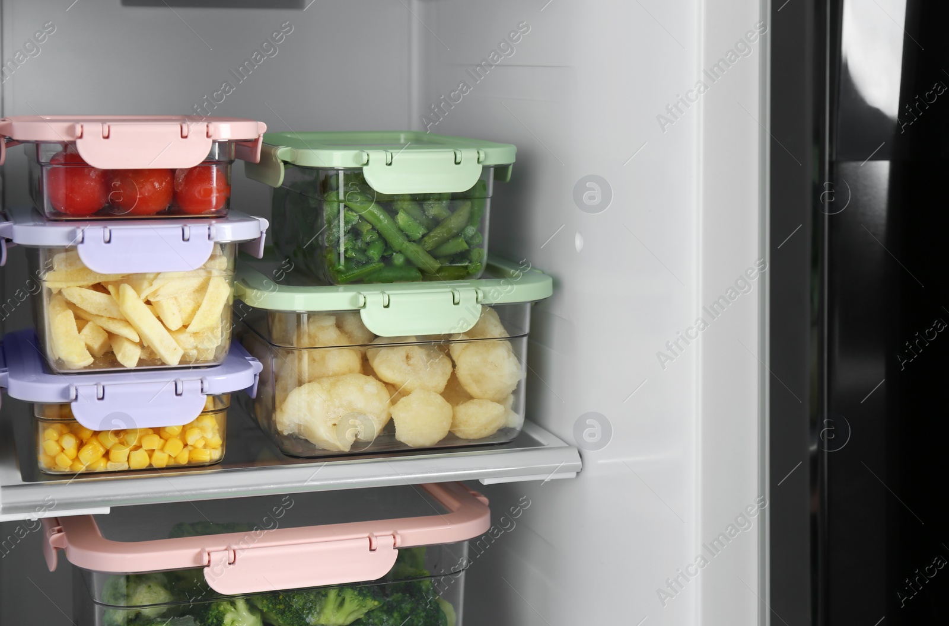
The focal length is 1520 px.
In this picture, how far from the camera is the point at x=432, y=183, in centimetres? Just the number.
81.0
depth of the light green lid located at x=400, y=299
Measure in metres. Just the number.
0.795
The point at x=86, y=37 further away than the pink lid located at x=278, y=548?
yes
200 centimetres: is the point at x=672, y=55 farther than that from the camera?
no
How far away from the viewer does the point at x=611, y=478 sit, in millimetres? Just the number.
783
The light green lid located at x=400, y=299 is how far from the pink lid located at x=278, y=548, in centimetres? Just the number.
14.4
